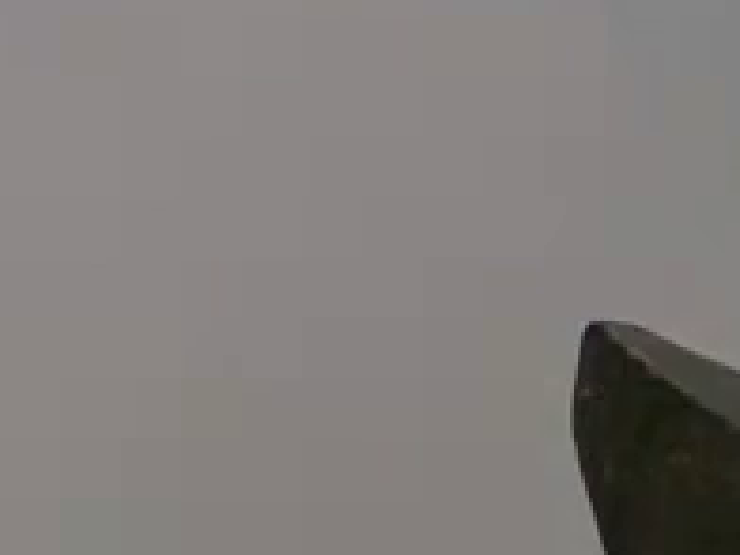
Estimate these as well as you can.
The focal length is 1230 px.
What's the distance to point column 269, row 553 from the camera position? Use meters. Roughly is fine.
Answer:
0.28 meters
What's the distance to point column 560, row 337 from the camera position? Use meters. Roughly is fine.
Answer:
0.31 meters
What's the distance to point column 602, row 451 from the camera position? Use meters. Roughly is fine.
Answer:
0.11 meters
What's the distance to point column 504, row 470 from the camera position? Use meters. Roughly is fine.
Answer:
0.30 meters
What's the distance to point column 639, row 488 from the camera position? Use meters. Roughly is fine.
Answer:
0.10 meters
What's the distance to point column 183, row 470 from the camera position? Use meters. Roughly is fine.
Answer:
0.28 meters
